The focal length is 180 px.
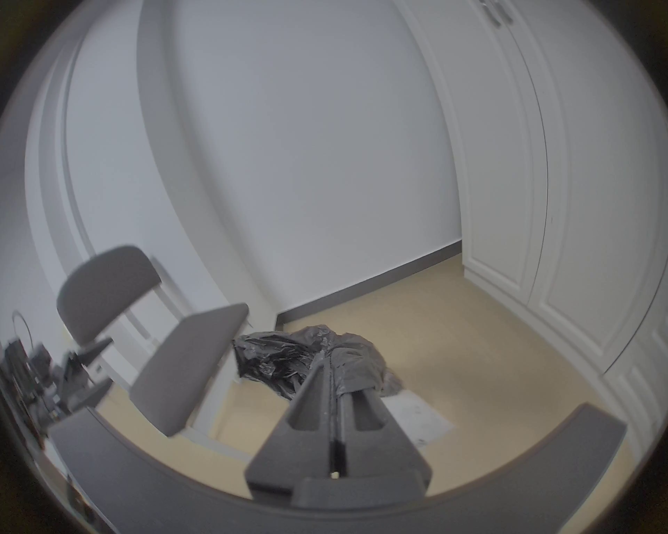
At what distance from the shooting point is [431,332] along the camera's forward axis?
0.673 m

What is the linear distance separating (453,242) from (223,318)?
1.234 m

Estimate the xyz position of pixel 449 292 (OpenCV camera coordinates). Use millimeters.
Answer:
(588, 124, 819)

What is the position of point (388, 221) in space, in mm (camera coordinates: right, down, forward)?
(278, -238, 884)

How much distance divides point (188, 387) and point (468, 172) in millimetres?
1064

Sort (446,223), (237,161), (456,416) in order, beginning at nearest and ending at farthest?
1. (456,416)
2. (237,161)
3. (446,223)

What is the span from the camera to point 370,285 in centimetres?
102.8

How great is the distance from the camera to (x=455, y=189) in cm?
85.5

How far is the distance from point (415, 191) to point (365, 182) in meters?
0.278

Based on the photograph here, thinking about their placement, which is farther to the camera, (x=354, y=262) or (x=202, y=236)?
(x=354, y=262)

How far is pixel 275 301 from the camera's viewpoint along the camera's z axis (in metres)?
0.984

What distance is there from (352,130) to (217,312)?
2.911ft

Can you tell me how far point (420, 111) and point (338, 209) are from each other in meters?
0.660

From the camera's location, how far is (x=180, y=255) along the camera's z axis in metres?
0.526

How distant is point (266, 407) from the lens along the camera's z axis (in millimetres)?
606

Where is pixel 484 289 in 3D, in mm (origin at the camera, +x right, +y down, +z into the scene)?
(733, 106, 715)

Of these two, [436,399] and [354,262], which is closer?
[436,399]

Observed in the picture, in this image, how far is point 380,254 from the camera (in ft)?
3.141

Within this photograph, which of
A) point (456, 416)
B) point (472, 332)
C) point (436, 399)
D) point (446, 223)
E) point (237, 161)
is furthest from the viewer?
point (446, 223)

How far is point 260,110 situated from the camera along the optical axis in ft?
1.918

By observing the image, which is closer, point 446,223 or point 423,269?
point 446,223

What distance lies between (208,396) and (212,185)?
82.3cm

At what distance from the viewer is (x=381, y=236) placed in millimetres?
917
